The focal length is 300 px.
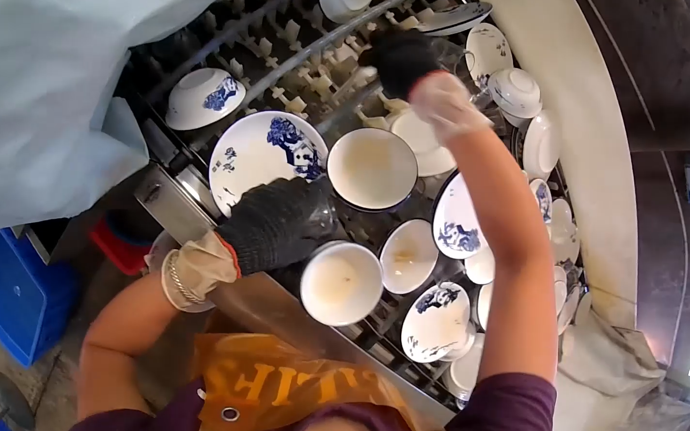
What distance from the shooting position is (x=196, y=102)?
30.5 centimetres

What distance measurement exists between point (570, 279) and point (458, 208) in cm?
66.2

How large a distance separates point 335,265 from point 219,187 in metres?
0.19

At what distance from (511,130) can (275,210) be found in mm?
467

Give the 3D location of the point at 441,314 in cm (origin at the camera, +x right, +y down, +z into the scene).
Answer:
(17.7, 17.8, 50.3)

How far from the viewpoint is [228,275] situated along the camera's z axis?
263 millimetres

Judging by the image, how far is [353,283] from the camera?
0.41 meters

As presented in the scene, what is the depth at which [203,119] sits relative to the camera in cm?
31.0

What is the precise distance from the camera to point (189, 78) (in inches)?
12.15

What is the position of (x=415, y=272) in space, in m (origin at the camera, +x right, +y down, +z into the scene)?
(0.116, 0.092, 0.471)

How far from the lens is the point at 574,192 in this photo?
1.924 feet

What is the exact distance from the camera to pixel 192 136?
36.1 cm

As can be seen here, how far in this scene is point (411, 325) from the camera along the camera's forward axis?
479 mm

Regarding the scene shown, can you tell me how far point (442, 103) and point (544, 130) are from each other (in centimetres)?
34.9

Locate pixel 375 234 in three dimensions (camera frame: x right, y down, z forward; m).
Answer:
(0.047, 0.029, 0.455)

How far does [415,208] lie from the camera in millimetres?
455
